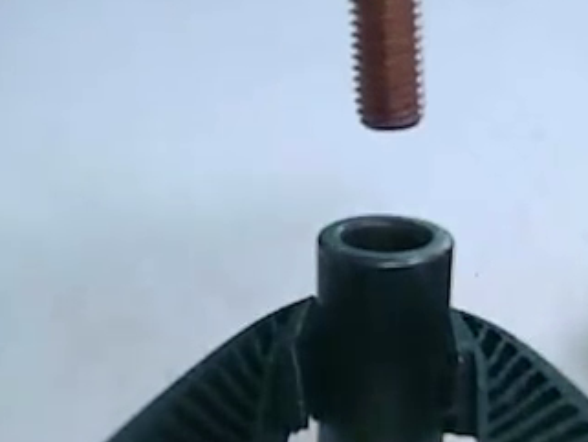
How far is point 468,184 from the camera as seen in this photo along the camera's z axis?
0.281 meters

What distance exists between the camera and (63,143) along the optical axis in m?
0.360

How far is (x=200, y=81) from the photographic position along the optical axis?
15.67 inches

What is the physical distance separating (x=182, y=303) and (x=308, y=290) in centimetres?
3.8

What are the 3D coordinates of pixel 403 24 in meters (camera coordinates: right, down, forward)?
(0.014, -0.025, 0.104)

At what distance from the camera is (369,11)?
104mm

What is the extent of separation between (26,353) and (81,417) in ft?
0.116

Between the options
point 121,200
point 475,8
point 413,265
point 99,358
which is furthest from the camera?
point 475,8

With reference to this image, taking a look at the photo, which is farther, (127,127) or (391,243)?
(127,127)

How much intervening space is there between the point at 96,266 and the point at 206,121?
0.104 metres

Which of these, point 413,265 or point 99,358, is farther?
point 99,358

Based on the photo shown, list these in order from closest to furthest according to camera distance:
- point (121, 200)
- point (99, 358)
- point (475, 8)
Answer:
point (99, 358)
point (121, 200)
point (475, 8)

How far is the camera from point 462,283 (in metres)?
0.238

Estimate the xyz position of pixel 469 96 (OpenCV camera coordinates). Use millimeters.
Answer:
(73, -52, 336)

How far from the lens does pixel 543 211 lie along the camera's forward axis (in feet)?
0.845

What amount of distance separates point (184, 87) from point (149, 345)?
0.186 meters

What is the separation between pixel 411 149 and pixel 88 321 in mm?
130

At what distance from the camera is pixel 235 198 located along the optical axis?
0.301m

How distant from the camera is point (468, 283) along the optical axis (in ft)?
0.779

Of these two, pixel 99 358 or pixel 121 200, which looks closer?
pixel 99 358

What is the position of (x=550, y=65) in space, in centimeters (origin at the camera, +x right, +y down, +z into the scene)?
(11.0, -6.8, 34.4)

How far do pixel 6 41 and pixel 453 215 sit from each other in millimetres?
322

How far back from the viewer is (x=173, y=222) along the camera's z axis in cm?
29.3
